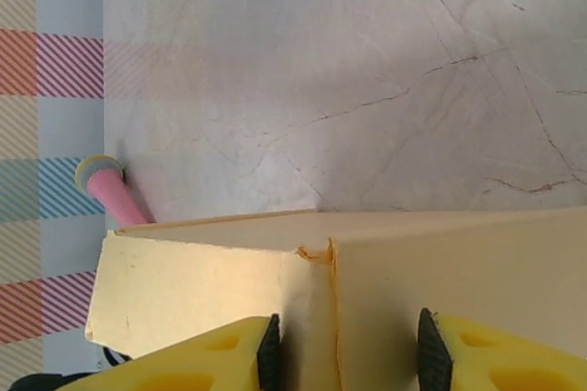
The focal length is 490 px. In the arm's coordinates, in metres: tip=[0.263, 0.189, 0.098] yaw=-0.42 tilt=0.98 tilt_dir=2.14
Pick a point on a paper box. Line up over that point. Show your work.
Paper box: pixel (350, 278)
Where the gripper would land: (350, 341)
Gap right in the picture ≈ 0.004 m
Gap up in the picture ≈ 0.014 m
Picture right, in the arm's axes = (cos(yaw), sin(yaw)) = (cos(-0.42), sin(-0.42)) = (0.913, -0.408)
Picture up, in the arm's axes = (-sin(yaw), cos(yaw)) = (0.408, 0.913)
Move = gap right × picture right + gap up × picture up = 0.004 × (0.913, -0.408) + 0.014 × (0.408, 0.913) = (0.009, 0.011) m
Goal = tip + move = (0.263, 0.189) + (0.009, 0.011) = (0.272, 0.200) m
Distance to move = √(0.009² + 0.011²) = 0.014 m
Lined up already (within 0.02 m)? 0.014 < 0.02, so yes
